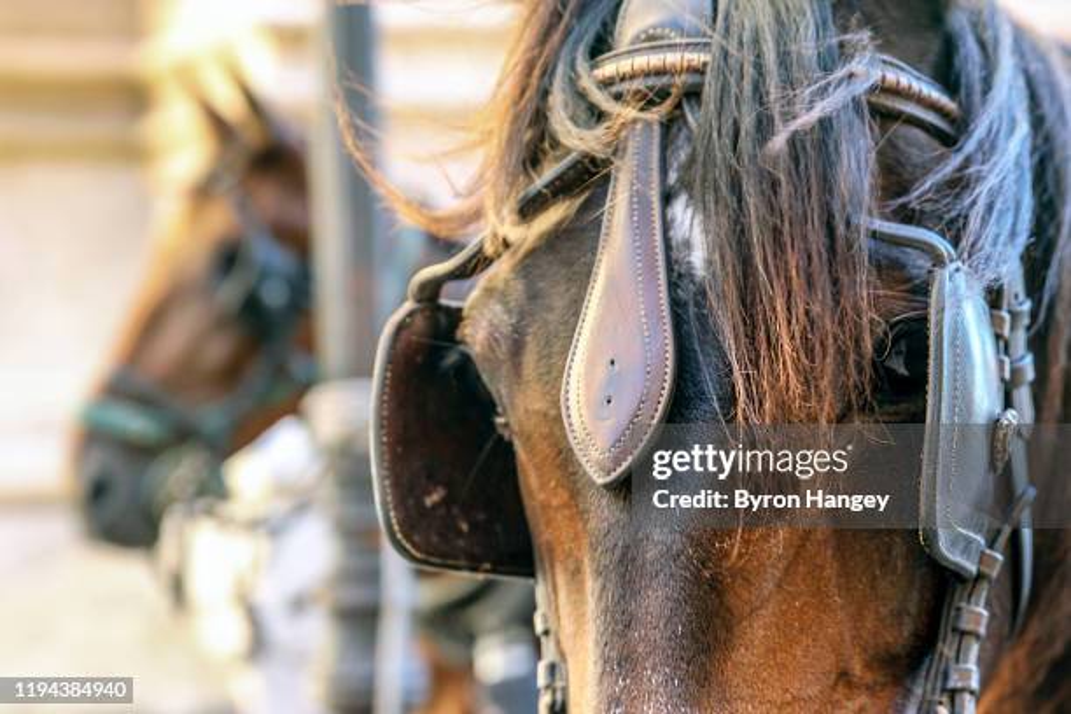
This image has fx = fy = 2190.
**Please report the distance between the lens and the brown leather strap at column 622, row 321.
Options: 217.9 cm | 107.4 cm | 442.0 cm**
107.4 cm

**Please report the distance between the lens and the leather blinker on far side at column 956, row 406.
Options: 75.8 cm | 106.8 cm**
106.8 cm

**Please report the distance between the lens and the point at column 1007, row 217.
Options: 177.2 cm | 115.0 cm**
115.0 cm

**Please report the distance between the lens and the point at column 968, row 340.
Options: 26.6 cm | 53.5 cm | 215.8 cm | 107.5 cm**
107.5 cm

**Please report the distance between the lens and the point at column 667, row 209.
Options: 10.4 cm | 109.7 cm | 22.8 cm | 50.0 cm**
109.7 cm

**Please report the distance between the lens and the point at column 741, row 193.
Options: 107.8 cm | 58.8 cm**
107.8 cm

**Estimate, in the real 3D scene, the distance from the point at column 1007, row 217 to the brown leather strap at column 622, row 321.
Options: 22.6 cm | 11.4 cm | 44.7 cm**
22.6 cm

